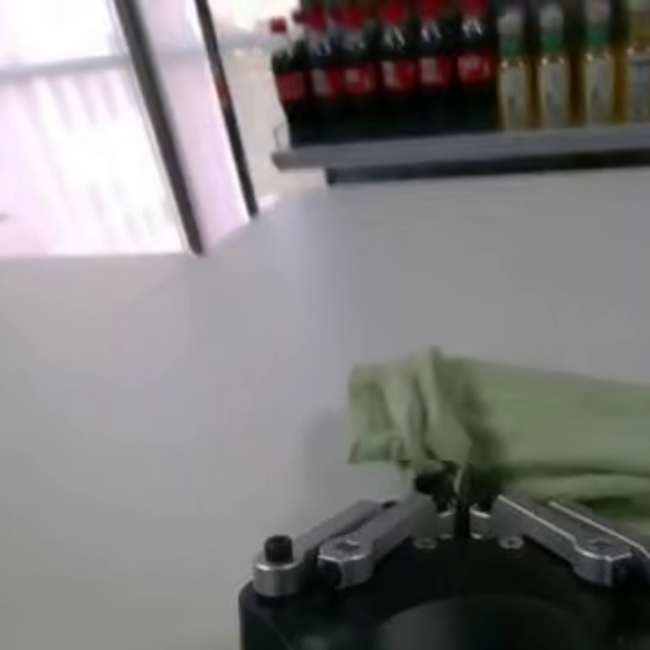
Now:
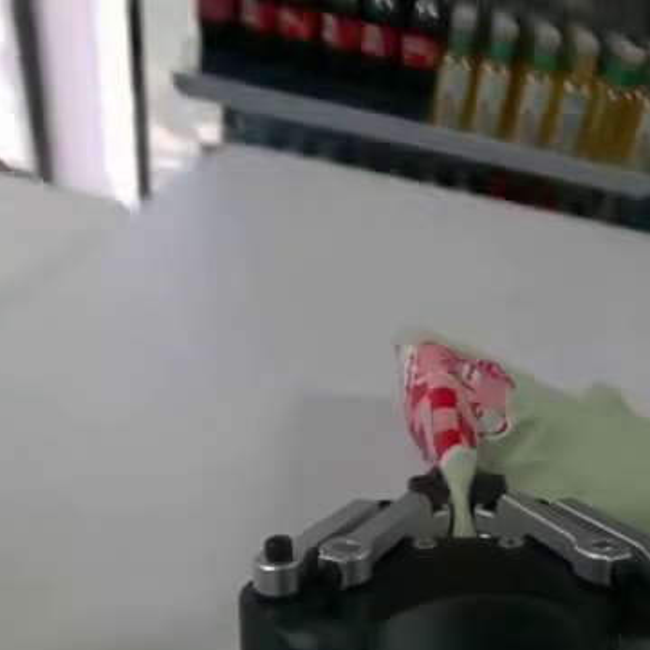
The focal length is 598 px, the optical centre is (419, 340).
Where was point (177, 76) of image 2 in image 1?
[274, 156]
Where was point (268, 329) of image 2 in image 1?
[300, 321]
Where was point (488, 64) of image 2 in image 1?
[545, 57]
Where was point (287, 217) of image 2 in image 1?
[332, 234]
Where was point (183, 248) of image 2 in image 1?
[240, 276]
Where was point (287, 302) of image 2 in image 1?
[320, 298]
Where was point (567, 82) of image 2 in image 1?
[629, 48]
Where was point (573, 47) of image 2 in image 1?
[625, 11]
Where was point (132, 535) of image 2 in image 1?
[165, 479]
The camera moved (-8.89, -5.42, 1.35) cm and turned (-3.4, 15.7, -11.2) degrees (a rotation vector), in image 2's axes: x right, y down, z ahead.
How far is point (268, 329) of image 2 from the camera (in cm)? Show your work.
Same point in image 1: (300, 321)
Lens distortion: small
Corrected for the turn = (300, 321) rotated by (3.4, -15.7, 11.2) degrees = (125, 239)
Parallax in x = 125 - 268 = -143 px
Pixels from centre = 125 - 419 = -294 px
Depth = (focal length × move right - pixels from centre × move ahead) / parallax = (598 × (-8.89) - (-294) × 1.35) / (-143) = (-5316.22 - (-396.9)) / (-143) = -4919.32 / (-143) = 34.4 cm
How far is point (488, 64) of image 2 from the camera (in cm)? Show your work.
Same point in image 1: (545, 57)
Lens distortion: small
Corrected for the turn = (545, 57) rotated by (3.4, -15.7, 11.2) degrees = (437, 37)
Parallax in x = 437 - 488 = -51 px
Pixels from centre = 437 - 419 = 18 px
Depth = (focal length × move right - pixels from centre × move ahead) / parallax = (598 × (-8.89) - 18 × 1.35) / (-51) = (-5316.22 - 24.3) / (-51) = -5340.52 / (-51) = 104.7 cm
